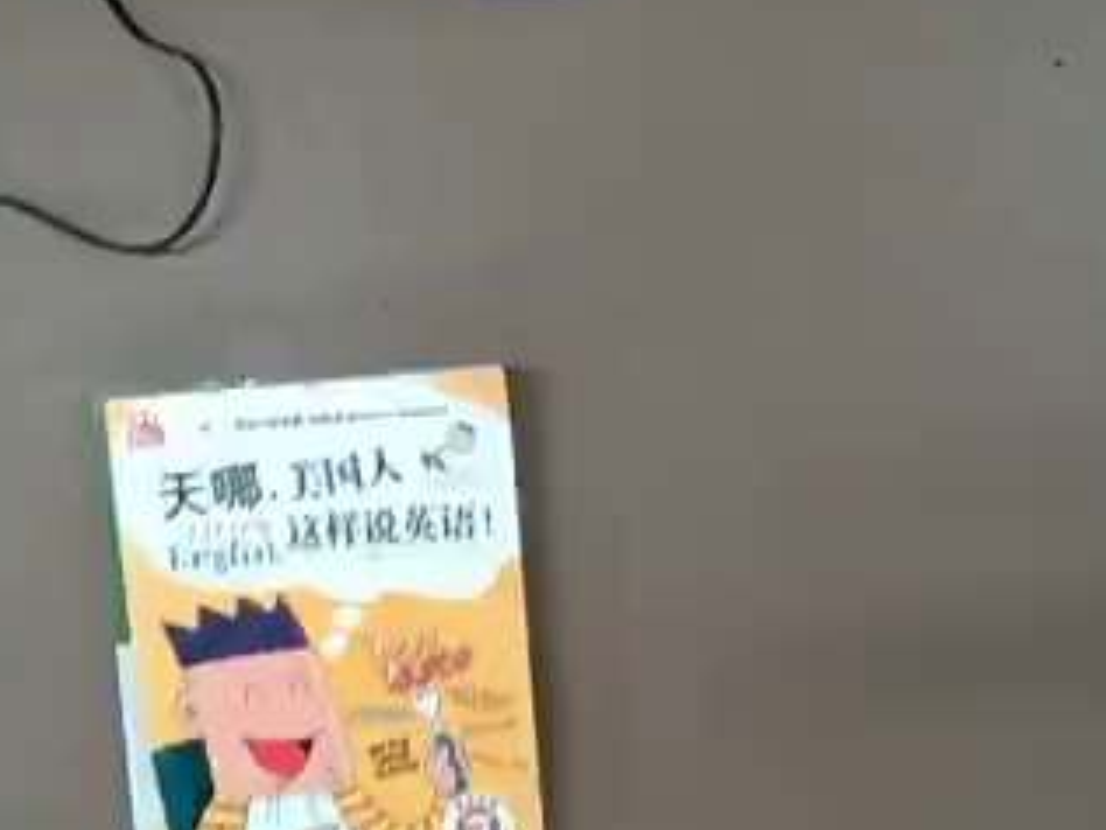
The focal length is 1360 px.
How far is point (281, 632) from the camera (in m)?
0.59
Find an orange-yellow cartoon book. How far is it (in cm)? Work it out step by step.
Position in the image: (323, 635)
Endpoints: (121, 668), (525, 634)
Span in the image = √((525 − 121)² + (668 − 634)²) = 405 px
True span ≈ 18.1 cm
Distance = focal length × true span ÷ span in the image = 1360 × 18.1 ÷ 405 = 60.8 cm
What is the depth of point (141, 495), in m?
0.59
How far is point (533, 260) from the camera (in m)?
0.59
